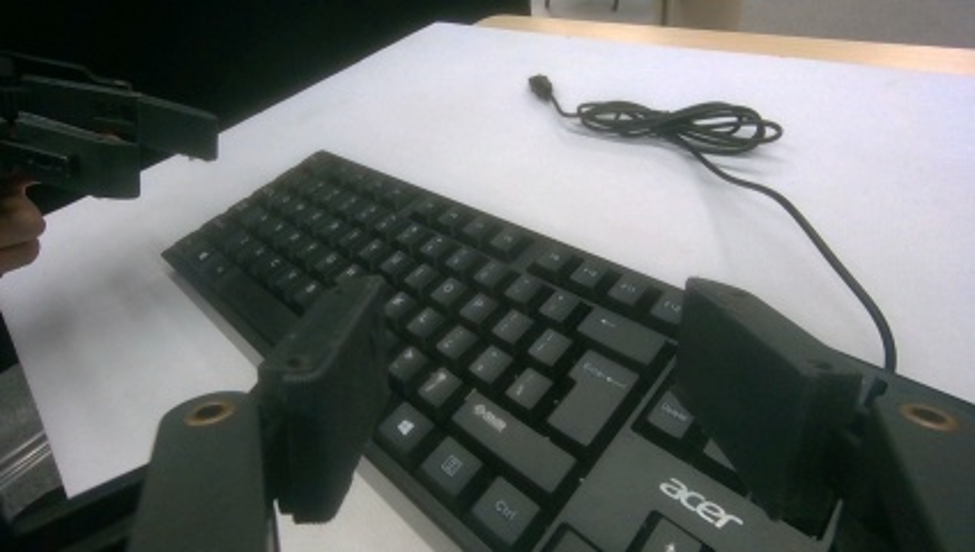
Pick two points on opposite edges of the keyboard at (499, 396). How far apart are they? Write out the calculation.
Physical span ≈ 12.5 cm
Edge pixels: (404, 494), (625, 268)
Span in pixels = √((625 − 404)² + (494 − 268)²) = 316 px
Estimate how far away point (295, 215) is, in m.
0.30
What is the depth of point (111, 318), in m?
0.29
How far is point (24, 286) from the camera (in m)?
0.34
